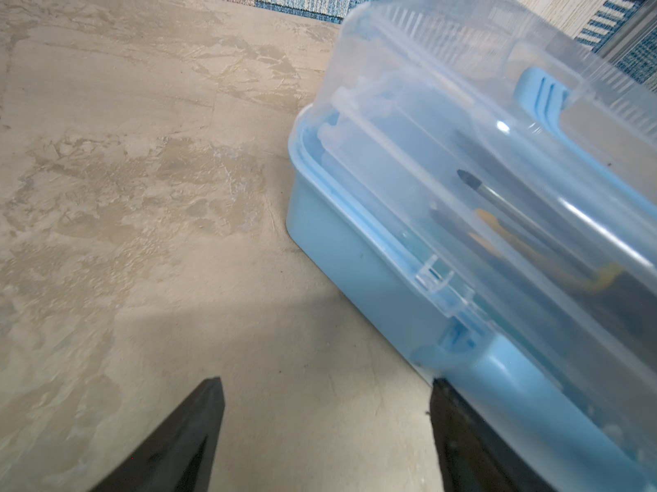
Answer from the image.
The real-world distance between the lid @ (501, 140) and the spot at (322, 196) is approximately 72 millimetres.
Seen from the camera, the lid @ (501, 140) lies at a depth of 86 millimetres.
The spot at (322, 196) has a depth from the camera of 129 millimetres.
The distance from the camera to the spot at (402, 308) comes out to 140 millimetres.
